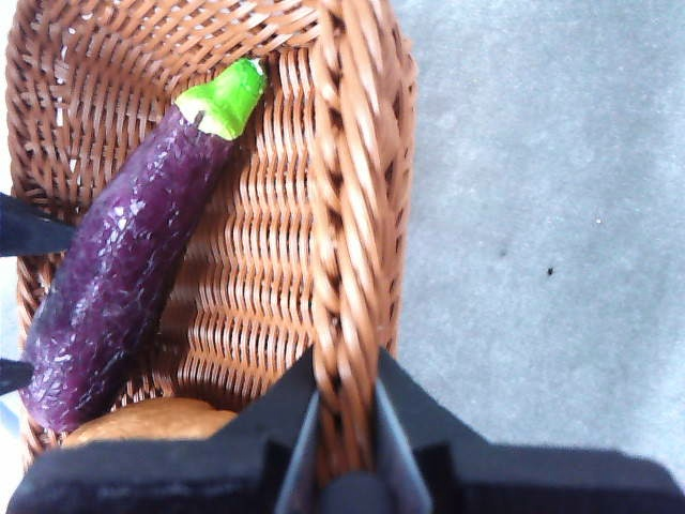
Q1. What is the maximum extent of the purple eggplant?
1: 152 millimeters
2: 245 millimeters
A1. 1: 152 millimeters

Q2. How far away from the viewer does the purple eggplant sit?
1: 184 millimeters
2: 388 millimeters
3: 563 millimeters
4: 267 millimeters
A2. 1: 184 millimeters

